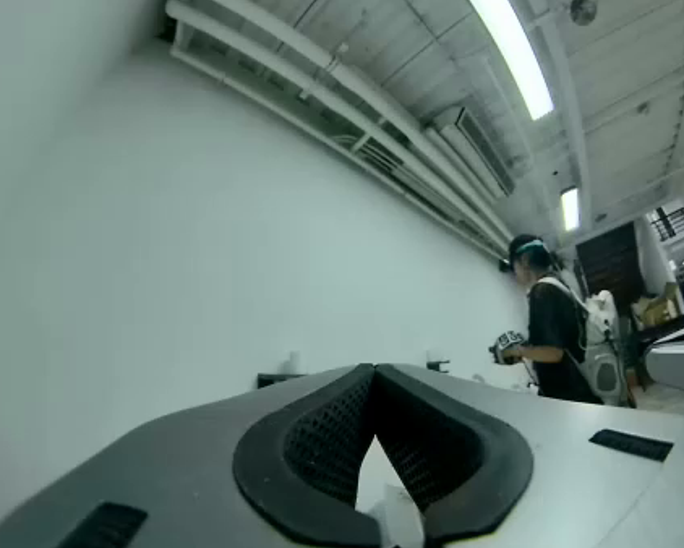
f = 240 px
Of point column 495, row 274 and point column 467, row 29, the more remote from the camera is point column 495, row 274.
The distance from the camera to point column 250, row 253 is 38.8 inches.
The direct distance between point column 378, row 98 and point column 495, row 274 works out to 118.2 inches.
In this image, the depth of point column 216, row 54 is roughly 41.0 inches.
